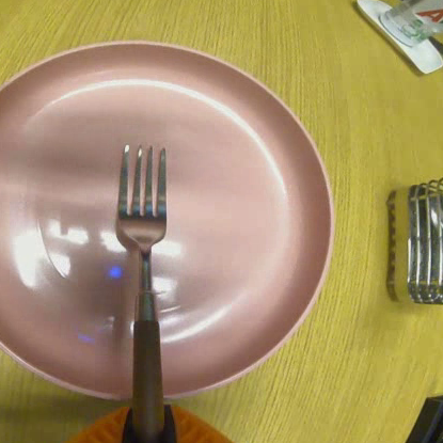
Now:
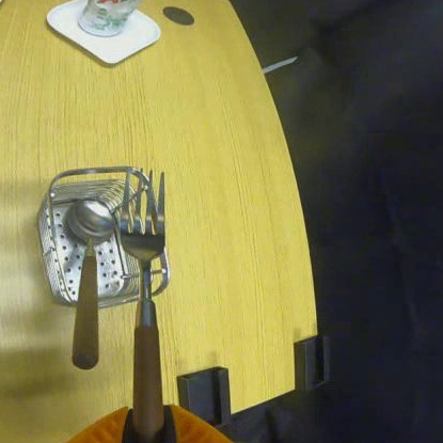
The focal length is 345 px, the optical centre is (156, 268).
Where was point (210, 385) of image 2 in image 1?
[442, 411]
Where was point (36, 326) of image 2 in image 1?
[366, 319]
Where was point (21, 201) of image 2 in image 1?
[375, 171]
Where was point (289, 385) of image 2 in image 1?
out of view
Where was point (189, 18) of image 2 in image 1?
out of view
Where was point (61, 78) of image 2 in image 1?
[388, 66]
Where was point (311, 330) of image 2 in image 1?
out of view
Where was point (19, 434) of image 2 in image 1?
out of view
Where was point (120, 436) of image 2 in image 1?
on the gripper
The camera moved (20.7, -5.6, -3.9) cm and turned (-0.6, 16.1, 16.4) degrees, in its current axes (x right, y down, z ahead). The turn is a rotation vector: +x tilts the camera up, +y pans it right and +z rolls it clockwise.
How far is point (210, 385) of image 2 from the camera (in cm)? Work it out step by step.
In image 1: (442, 411)
Lens distortion: too large to triangulate
Depth ~ 35.3 cm
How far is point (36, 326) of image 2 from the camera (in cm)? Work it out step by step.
In image 1: (366, 319)
Lens distortion: too large to triangulate
Depth ~ 29.8 cm
